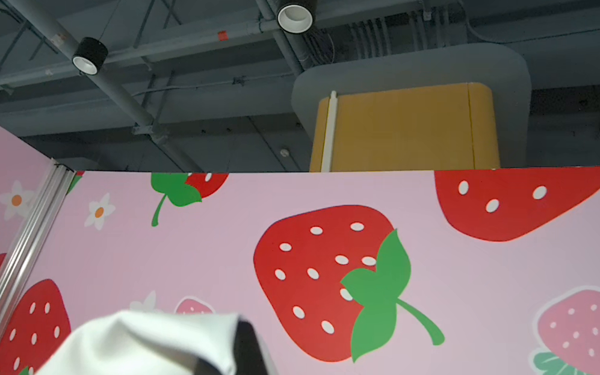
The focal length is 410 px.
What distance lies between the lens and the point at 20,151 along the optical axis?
652mm

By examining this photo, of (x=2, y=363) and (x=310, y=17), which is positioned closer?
(x=2, y=363)

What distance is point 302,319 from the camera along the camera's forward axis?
0.49 metres

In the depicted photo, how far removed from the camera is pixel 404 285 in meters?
0.47

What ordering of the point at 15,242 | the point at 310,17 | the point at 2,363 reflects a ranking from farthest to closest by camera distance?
1. the point at 310,17
2. the point at 15,242
3. the point at 2,363

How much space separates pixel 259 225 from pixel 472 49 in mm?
1763

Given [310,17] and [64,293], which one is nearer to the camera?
[64,293]

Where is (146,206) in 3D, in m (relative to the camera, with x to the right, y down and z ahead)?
(-0.255, 0.029, 0.646)

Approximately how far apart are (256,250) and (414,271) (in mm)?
192

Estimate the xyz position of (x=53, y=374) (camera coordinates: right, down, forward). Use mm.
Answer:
(-72, 51, 117)

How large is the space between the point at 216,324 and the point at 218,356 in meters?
0.01

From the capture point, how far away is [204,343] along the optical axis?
8.9 centimetres

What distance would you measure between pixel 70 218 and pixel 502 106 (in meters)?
1.97

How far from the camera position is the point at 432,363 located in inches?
17.25

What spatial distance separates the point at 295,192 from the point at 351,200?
0.253ft

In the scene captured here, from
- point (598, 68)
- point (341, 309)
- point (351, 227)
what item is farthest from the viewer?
point (598, 68)

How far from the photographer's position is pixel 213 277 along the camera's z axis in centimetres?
55.3

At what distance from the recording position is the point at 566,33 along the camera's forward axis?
227.8 centimetres

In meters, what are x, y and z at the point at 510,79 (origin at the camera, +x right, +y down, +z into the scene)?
(0.920, -0.468, 1.950)

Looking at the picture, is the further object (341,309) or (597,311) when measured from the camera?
(341,309)

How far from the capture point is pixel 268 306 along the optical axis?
1.683 ft

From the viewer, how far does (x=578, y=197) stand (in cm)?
45.6

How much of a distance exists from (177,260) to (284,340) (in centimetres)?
19.1
